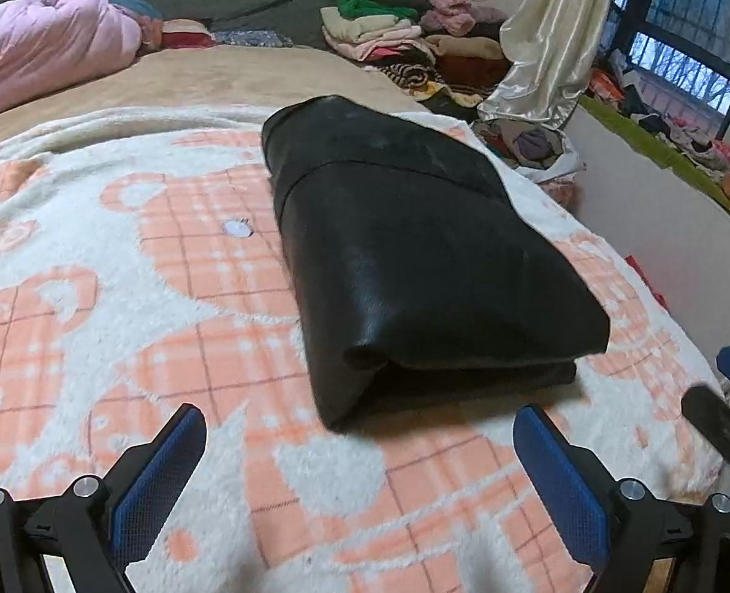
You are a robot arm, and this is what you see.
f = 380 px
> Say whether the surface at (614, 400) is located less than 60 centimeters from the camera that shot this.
Yep.
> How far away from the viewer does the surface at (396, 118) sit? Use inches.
13.0
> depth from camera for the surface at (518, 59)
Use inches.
60.0
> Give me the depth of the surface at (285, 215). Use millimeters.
272
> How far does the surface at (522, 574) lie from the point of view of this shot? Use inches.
6.1
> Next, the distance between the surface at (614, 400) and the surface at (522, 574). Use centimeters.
19.3
